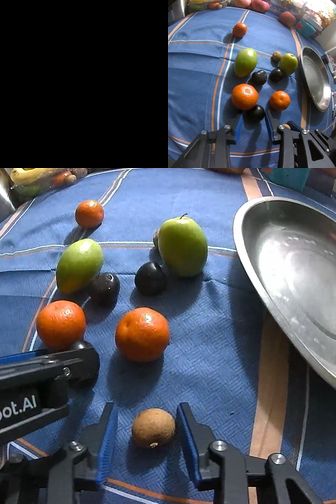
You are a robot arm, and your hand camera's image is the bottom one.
Report the point-to-point distance between the green apple located at column 183, row 247 and the green mango located at column 79, row 265. In metres, please. No need to be exact.
Answer: 0.08 m
Is the small brown fruit located at column 153, row 427 more than 0.01 m wide, edge to edge? Reply YES or NO.
Answer: YES
What's the depth to the green mango located at column 79, row 265, in metres? No need to be exact.
Answer: 0.14 m
please estimate depth for the green apple located at column 183, row 247
In metres, please. No need to be exact.
Answer: 0.13 m
What's the distance from my viewpoint to the small brown fruit located at column 153, row 427, in metres? No need to be exact.
Answer: 0.10 m
